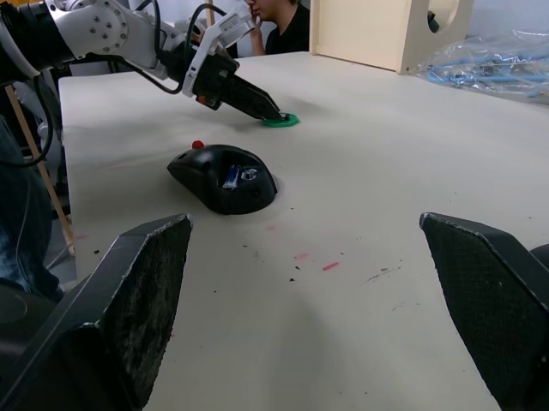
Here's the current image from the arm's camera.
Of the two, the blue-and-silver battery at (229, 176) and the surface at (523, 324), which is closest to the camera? the surface at (523, 324)
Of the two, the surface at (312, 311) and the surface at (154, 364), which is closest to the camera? the surface at (154, 364)
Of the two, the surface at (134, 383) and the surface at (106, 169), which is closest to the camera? the surface at (134, 383)
